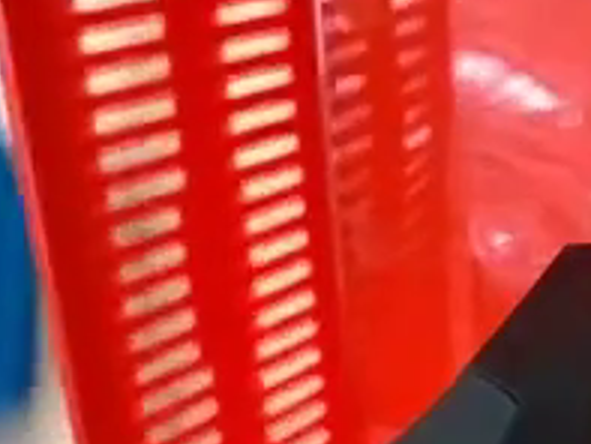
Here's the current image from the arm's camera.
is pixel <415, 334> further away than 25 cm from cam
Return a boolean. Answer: false
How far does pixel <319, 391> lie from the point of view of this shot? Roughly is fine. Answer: 19 cm
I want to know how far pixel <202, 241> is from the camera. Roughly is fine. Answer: 17 cm
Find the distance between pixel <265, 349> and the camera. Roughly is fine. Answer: 18 cm
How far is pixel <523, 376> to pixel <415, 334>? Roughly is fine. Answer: 11 cm
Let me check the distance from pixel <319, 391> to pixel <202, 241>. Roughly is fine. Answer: 4 cm
